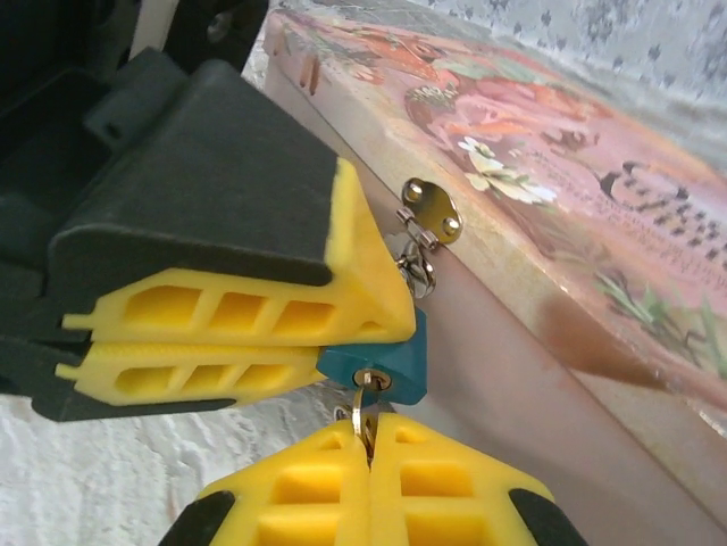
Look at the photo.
The surface at 464,316 has a depth from the camera of 121 millimeters.
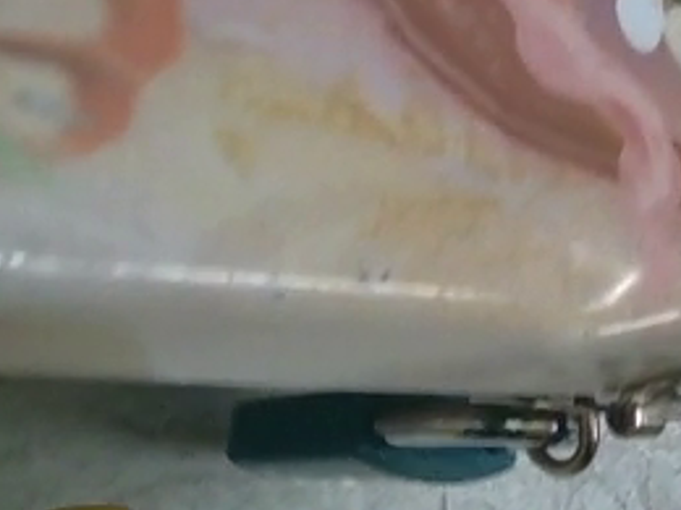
The surface at 629,493 has a depth from the camera of 183 millimeters.
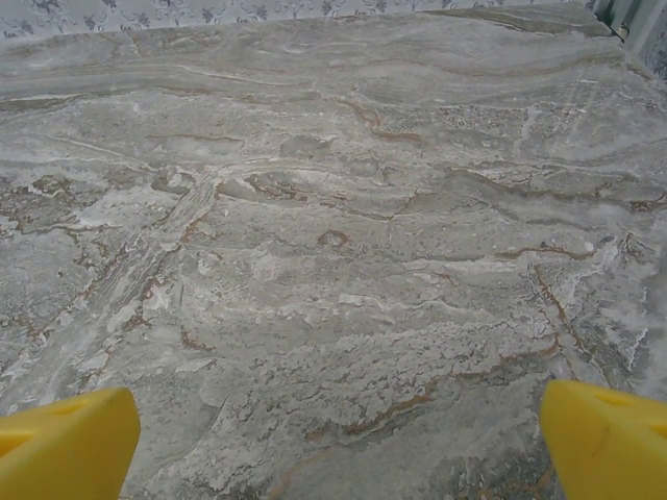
The surface at 517,86 has a depth from the camera of 284 millimeters.
